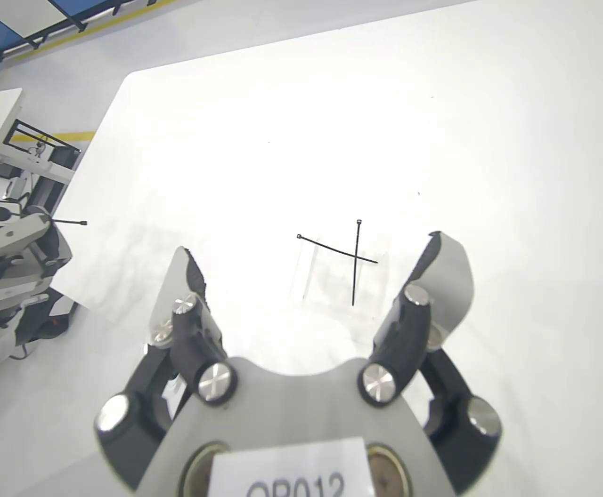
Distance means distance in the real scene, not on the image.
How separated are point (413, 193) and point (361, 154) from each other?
0.294ft

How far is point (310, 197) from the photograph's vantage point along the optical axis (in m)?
0.303

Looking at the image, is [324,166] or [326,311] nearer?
[326,311]

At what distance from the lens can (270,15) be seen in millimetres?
1476

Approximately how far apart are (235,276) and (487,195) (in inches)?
12.78

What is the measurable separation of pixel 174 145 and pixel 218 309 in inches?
14.05

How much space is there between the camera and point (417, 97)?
28.6 centimetres

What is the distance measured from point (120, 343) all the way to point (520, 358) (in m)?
1.744

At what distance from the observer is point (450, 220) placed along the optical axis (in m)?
0.236

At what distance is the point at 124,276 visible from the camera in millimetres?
387

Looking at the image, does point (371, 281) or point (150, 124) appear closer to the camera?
point (371, 281)

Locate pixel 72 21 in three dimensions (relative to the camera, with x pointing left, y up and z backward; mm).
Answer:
(2770, 2549, -2430)

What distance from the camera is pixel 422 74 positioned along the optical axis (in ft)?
0.957

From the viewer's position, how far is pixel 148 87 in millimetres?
532

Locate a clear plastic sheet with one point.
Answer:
[330,287]

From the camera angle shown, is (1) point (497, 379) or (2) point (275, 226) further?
(2) point (275, 226)

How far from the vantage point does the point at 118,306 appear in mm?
371

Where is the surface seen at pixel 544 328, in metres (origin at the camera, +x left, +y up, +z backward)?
(-0.212, -0.081, -0.188)
